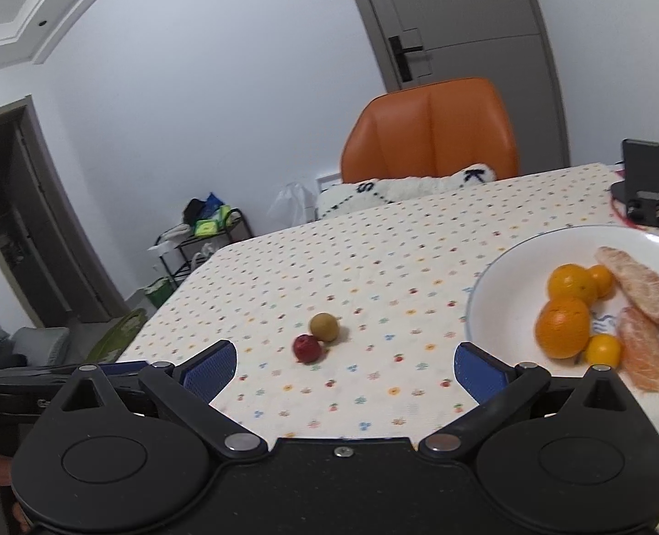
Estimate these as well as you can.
Which of the surface at (531,381) and the surface at (284,2) is the camera farther from?
Options: the surface at (284,2) | the surface at (531,381)
Answer: the surface at (284,2)
Which of the surface at (152,126) and the surface at (117,274) is the camera farther from?
Options: the surface at (152,126) | the surface at (117,274)
Answer: the surface at (117,274)
Which of the surface at (570,350) and the surface at (153,99) is the camera farther from?
Options: the surface at (570,350) | the surface at (153,99)
Answer: the surface at (153,99)
